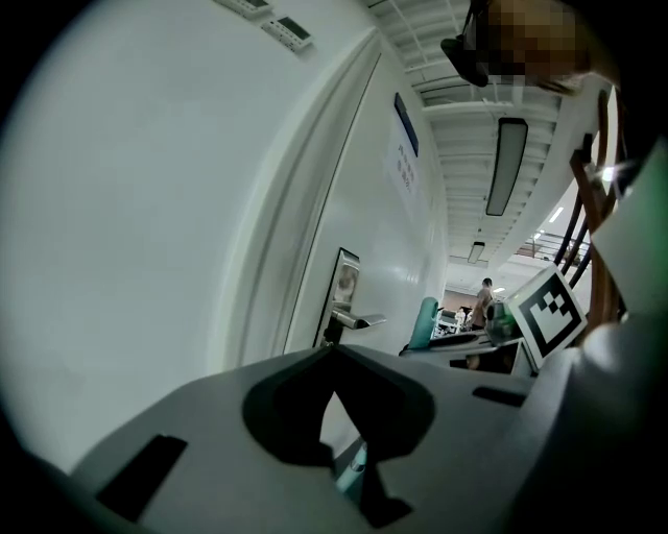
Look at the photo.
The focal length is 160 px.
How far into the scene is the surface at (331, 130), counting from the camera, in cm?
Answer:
21.6 cm
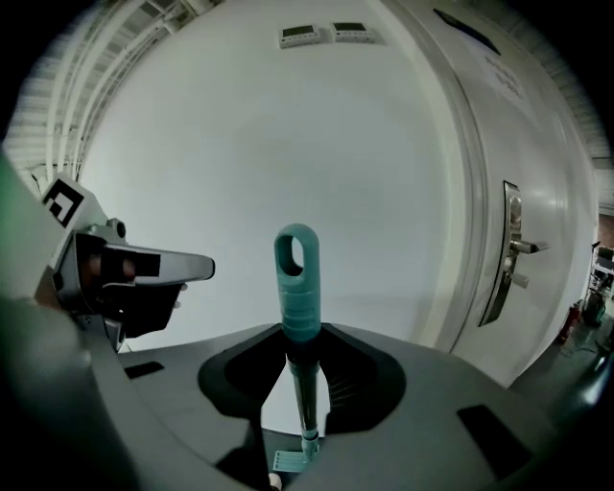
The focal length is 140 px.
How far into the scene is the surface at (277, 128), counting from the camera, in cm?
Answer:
20.0 cm
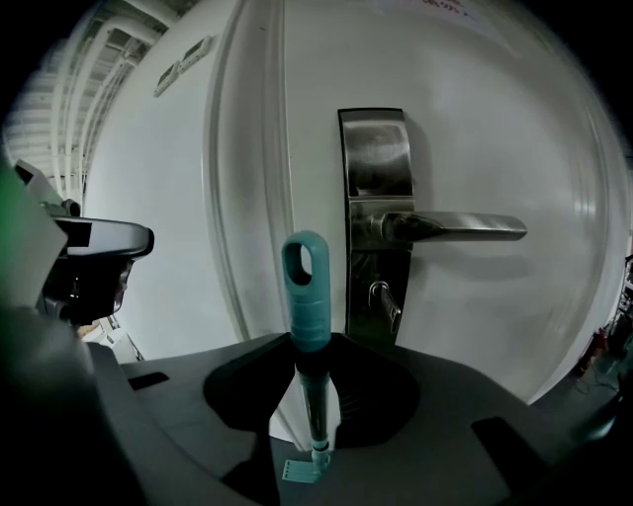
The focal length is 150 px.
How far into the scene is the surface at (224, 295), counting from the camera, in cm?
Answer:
20.0 cm
